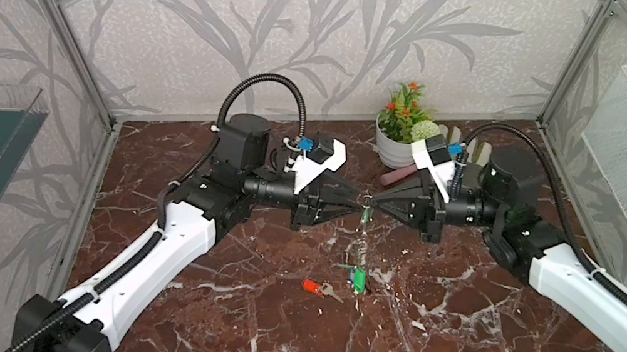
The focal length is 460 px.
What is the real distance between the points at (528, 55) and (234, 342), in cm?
95.8
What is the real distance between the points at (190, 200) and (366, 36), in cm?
69.2
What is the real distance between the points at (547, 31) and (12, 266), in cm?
126.6
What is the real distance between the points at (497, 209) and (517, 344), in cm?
37.3
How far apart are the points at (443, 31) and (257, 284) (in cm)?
71.6
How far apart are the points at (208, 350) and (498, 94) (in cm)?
95.6
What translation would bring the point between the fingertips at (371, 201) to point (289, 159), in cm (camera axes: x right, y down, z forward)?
-12.0, -6.2, -6.6
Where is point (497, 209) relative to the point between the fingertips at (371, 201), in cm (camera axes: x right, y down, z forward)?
17.0, 0.8, -4.5
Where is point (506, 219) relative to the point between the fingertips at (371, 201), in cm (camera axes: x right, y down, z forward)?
17.1, 1.8, -7.4
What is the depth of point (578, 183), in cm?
116.0
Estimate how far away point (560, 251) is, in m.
0.573
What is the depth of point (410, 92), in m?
1.055
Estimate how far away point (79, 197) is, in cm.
114.3
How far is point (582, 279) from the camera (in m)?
0.529
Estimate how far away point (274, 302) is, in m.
0.919
